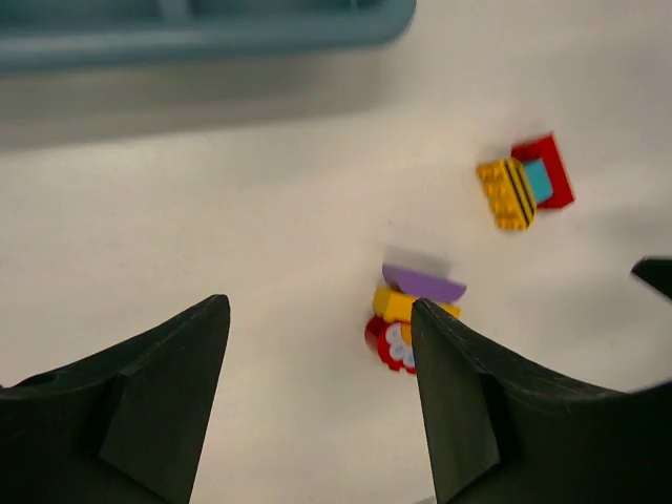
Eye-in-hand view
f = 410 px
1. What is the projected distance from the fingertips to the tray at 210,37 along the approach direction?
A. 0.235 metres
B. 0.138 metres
B
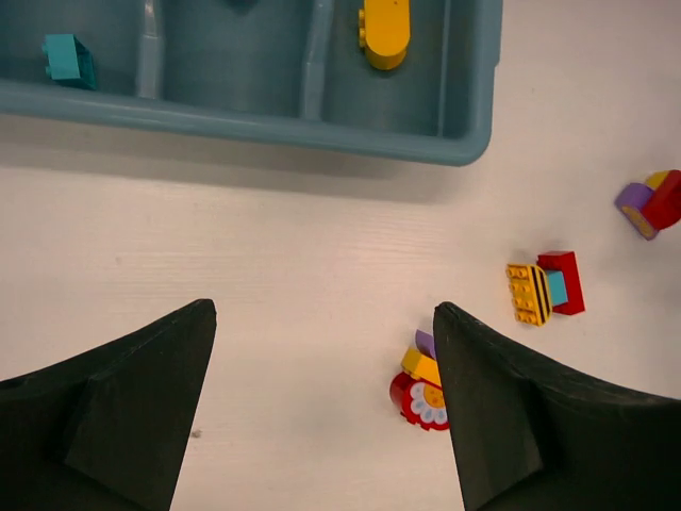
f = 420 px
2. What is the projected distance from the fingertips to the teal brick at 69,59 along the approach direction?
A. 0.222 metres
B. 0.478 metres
A
